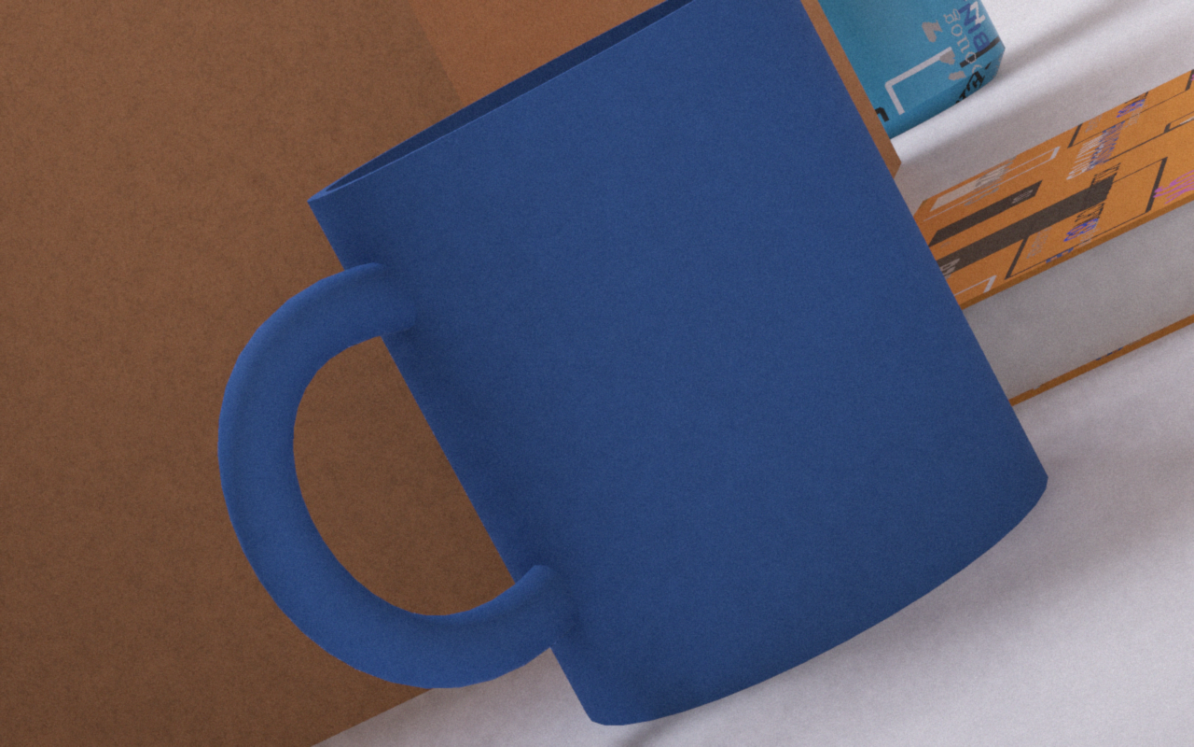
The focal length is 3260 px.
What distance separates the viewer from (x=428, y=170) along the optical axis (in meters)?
0.431

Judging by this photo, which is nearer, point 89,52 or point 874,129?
point 89,52

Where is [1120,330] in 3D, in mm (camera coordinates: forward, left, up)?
(519, -83, 7)

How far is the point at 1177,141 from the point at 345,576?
7.94 inches

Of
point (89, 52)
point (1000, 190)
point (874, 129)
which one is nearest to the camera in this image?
point (89, 52)

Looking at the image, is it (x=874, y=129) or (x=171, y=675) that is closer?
(x=171, y=675)

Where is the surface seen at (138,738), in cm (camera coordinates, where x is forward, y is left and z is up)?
(55.9, 7.9, -6.2)

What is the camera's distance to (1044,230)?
0.550 metres

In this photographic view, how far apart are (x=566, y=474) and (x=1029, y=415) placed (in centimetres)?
10.3

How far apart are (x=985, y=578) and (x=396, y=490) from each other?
14.0 centimetres

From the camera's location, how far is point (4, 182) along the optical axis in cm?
54.1

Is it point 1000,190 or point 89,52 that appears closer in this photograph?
point 89,52

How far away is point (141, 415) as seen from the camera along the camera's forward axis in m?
0.546

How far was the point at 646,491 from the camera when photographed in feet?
1.426

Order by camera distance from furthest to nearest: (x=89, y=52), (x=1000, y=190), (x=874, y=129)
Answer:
1. (x=874, y=129)
2. (x=1000, y=190)
3. (x=89, y=52)

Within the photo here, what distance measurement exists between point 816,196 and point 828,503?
41 millimetres

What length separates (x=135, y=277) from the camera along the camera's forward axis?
54.0cm

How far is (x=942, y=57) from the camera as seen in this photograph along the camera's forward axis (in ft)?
3.222

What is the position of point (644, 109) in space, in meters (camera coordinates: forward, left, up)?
(0.428, -0.006, 0.035)

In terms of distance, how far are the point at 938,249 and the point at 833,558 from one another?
0.165 metres

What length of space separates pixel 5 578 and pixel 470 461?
13.6 cm

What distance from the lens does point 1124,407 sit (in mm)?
483

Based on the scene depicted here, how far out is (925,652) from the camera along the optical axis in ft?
1.345
